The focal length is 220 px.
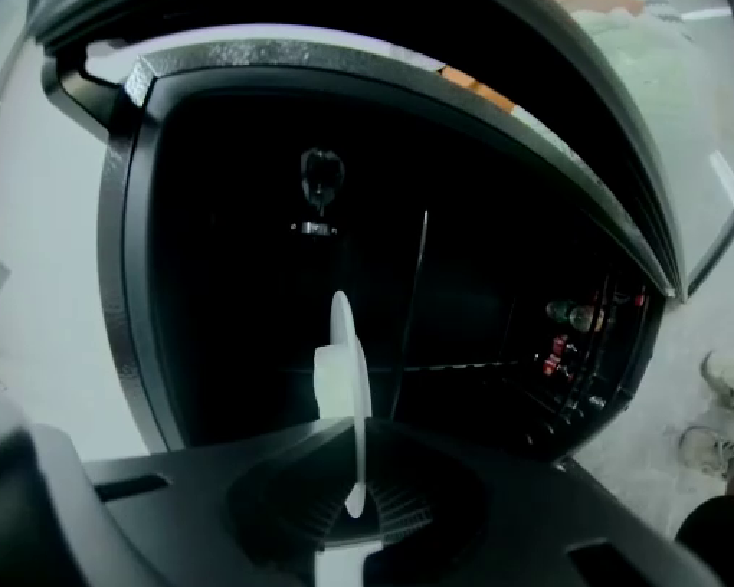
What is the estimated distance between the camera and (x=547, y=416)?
31.2cm

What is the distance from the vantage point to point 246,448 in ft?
0.182

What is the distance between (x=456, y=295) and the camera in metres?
0.434

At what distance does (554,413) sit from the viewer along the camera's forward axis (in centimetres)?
31.6

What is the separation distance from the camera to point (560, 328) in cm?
43.8

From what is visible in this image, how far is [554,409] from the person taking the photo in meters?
0.330

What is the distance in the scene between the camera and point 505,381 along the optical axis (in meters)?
0.442

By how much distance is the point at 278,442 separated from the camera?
2.50 inches

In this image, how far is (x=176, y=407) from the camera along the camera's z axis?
81 millimetres
